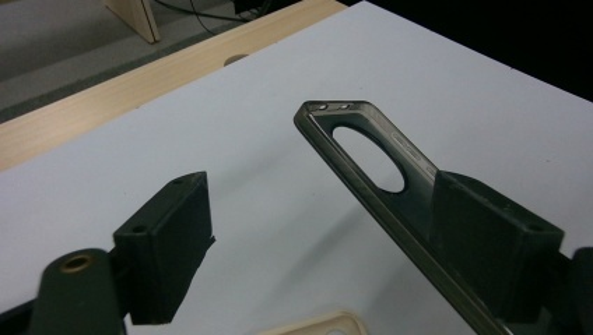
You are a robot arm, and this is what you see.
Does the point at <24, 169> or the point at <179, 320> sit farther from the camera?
The point at <24, 169>.

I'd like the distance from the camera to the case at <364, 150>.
About 30.4 cm.

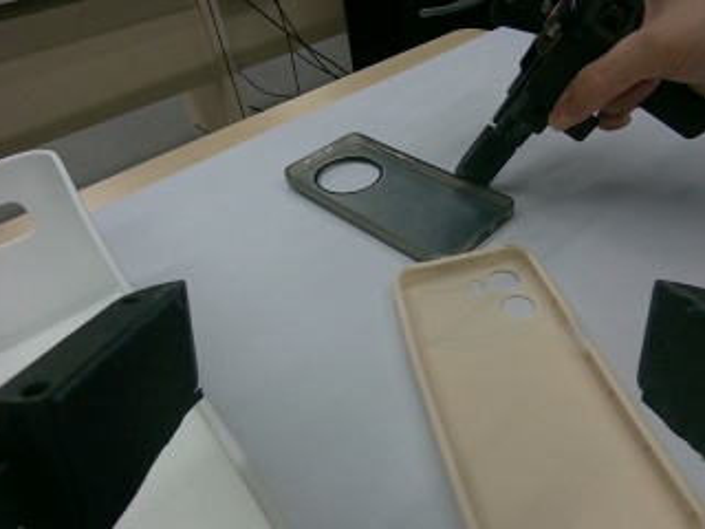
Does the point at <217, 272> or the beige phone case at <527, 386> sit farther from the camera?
The point at <217, 272>.

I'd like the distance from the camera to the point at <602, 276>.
About 25.6 cm.

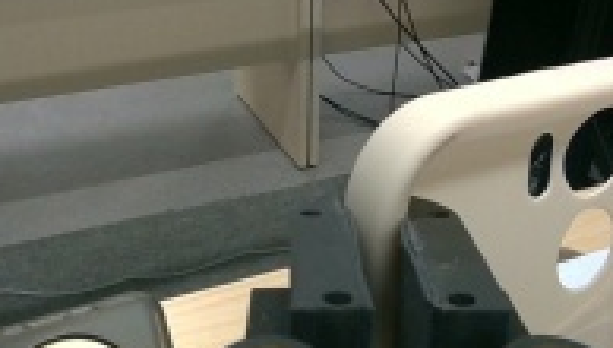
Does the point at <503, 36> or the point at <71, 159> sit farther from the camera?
The point at <71, 159>.

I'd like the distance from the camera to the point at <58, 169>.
About 195.3 cm.

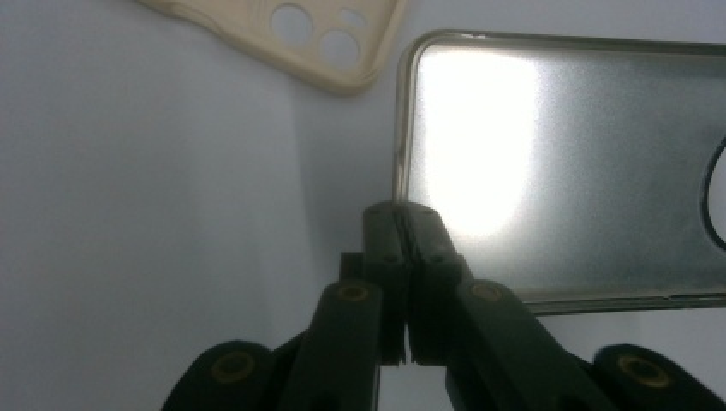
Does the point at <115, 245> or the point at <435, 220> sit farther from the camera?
The point at <115, 245>.

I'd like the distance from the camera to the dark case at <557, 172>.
About 10.7 cm.

